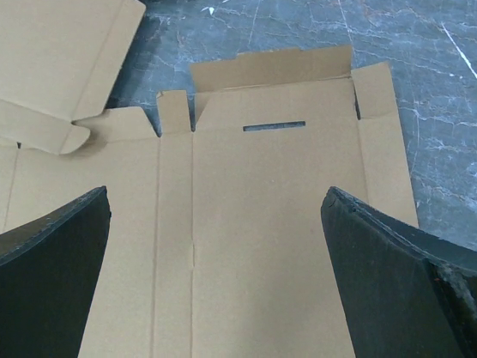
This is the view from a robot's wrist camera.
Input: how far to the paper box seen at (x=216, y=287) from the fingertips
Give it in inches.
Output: 5.6
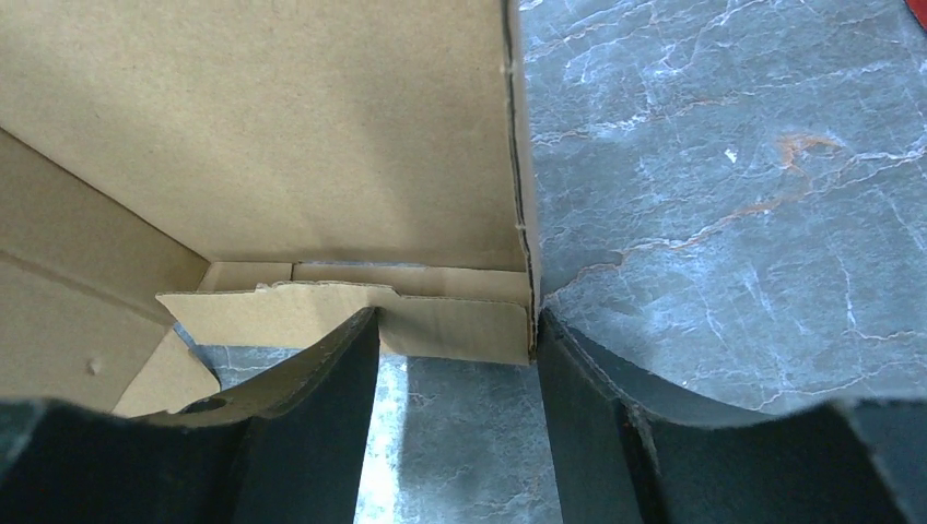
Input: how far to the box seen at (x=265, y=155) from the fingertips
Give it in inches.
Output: 2.8
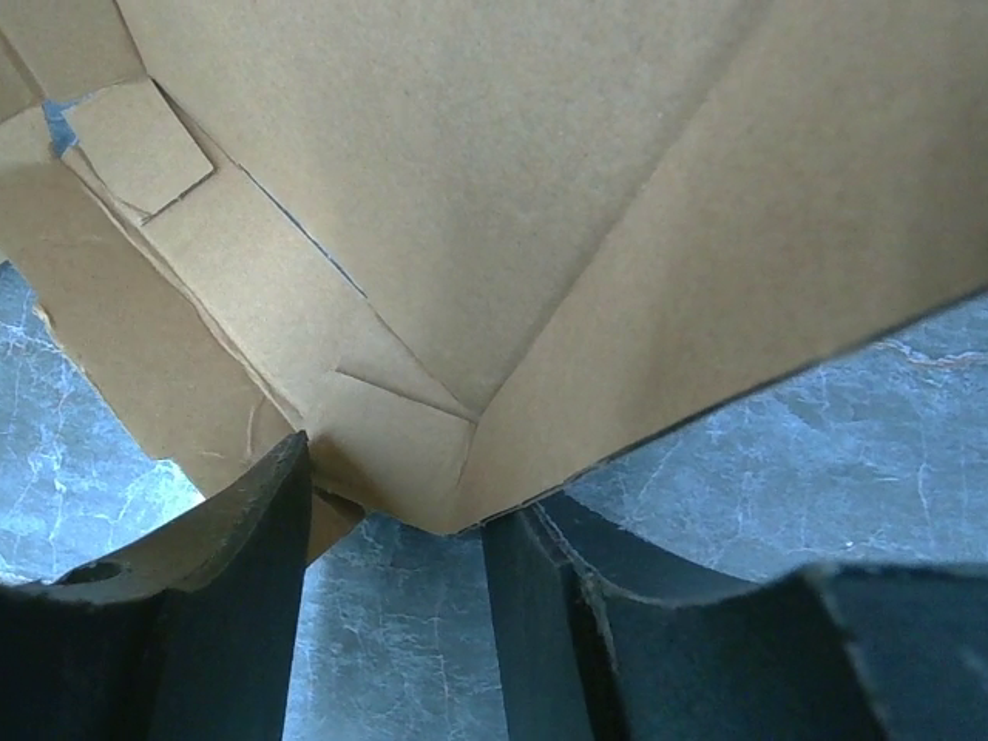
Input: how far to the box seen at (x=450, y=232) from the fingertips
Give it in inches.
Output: 2.4
